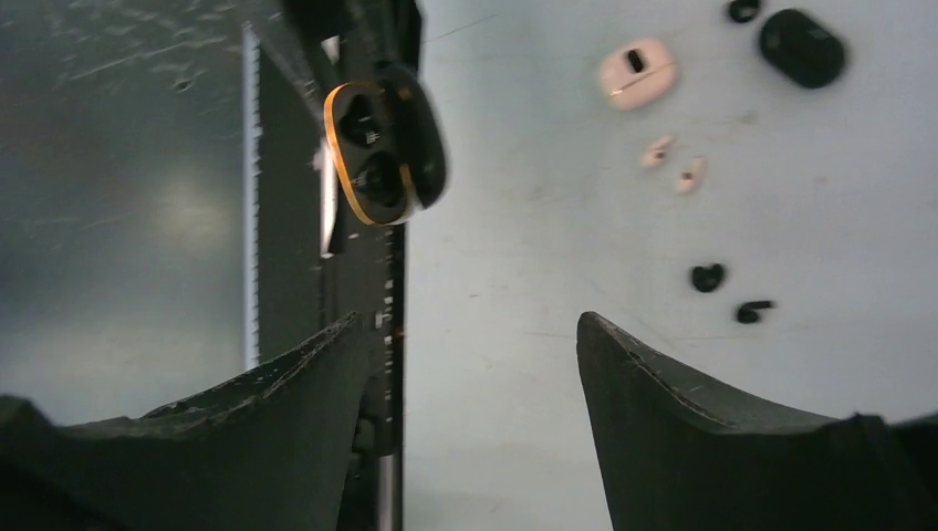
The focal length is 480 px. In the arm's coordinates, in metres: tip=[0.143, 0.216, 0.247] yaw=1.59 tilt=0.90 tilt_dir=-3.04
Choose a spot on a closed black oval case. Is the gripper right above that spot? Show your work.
Closed black oval case: pixel (801, 47)
Spot straight below the gripper: (506, 290)
Gap right in the picture ≈ 0.214 m
Gap up in the picture ≈ 0.174 m
Picture right, in the arm's axes = (cos(yaw), sin(yaw)) = (cos(1.59), sin(1.59)) = (-0.019, 1.000)
Picture up, in the arm's axes = (-sin(yaw), cos(yaw)) = (-1.000, -0.019)
Move = gap right * picture right + gap up * picture up = 0.214 * (-0.019, 1.000) + 0.174 * (-1.000, -0.019) = (-0.178, 0.211) m
New position = tip + move = (0.143, 0.216) + (-0.178, 0.211) = (-0.035, 0.427) m
Length of the move = sqrt((-0.178)^2 + 0.211^2) = 0.276 m
Lined up (within 0.02 m)? 0.276 >= 0.02, so no
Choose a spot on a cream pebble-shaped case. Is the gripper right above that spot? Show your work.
Cream pebble-shaped case: pixel (635, 72)
Spot straight below the gripper: (506, 290)
Gap right in the picture ≈ 0.098 m
Gap up in the picture ≈ 0.161 m
Picture right, in the arm's axes = (cos(yaw), sin(yaw)) = (cos(1.59), sin(1.59)) = (-0.019, 1.000)
Picture up, in the arm's axes = (-sin(yaw), cos(yaw)) = (-1.000, -0.019)
Move = gap right * picture right + gap up * picture up = 0.098 * (-0.019, 1.000) + 0.161 * (-1.000, -0.019) = (-0.163, 0.095) m
New position = tip + move = (0.143, 0.216) + (-0.163, 0.095) = (-0.020, 0.311) m
Length of the move = sqrt((-0.163)^2 + 0.095^2) = 0.189 m
Lined up (within 0.02 m)? 0.189 >= 0.02, so no
